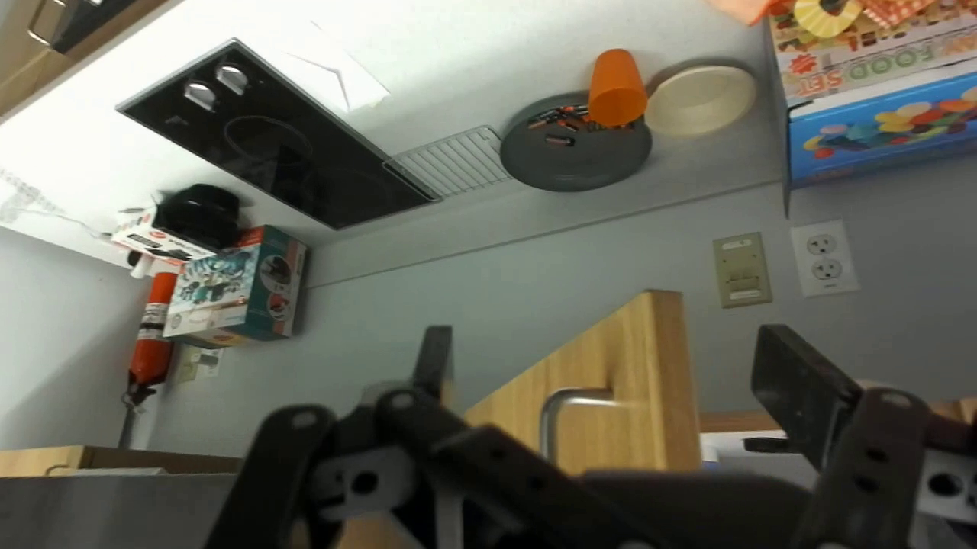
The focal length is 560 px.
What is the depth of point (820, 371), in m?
0.127
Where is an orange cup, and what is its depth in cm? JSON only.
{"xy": [617, 88], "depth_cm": 73.3}
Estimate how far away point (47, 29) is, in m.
1.068
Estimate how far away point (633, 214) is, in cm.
101.3
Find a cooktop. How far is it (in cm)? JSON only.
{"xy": [278, 145], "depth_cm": 99.7}
